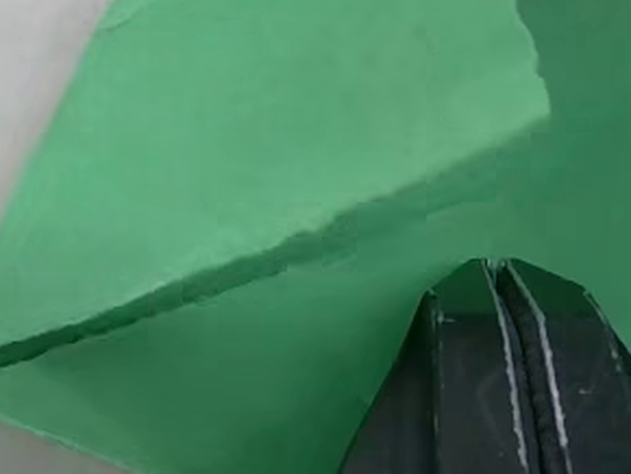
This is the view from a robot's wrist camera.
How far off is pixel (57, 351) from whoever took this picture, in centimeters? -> 9.6 centimeters
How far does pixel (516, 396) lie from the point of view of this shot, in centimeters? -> 6.6 centimeters
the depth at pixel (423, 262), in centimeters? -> 9.3 centimeters
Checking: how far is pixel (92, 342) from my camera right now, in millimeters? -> 95 millimeters
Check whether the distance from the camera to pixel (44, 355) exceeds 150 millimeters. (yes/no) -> No
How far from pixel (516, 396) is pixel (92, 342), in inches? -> 1.9 inches
